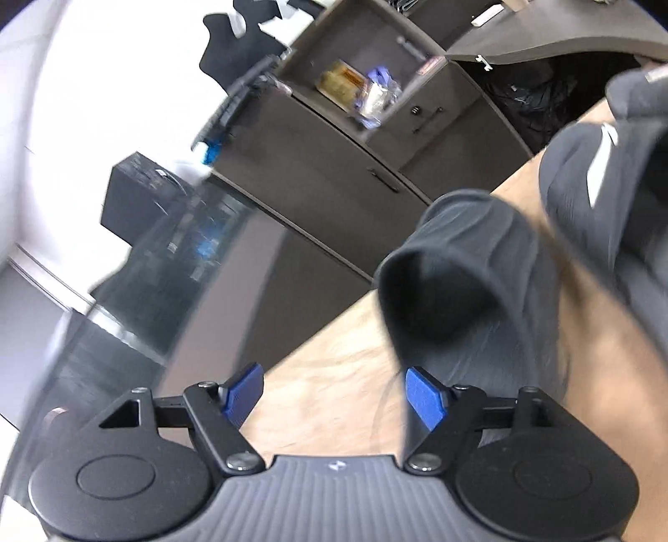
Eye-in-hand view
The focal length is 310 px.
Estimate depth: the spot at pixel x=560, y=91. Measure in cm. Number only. 64.6
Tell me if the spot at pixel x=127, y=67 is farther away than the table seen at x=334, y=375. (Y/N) Y
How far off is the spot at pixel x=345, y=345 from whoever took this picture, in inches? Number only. 15.1
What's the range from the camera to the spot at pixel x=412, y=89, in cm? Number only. 76.5
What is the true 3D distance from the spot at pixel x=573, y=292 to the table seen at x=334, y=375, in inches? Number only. 10.9
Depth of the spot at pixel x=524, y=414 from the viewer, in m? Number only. 0.072
